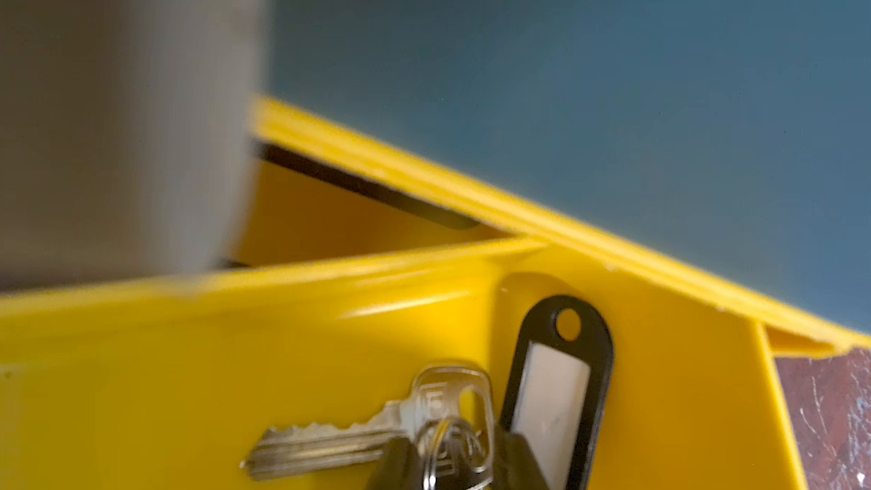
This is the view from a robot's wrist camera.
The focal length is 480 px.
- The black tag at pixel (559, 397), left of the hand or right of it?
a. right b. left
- a
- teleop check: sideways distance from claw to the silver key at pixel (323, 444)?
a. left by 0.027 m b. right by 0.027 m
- a
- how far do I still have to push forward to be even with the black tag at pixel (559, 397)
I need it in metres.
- 0.014 m
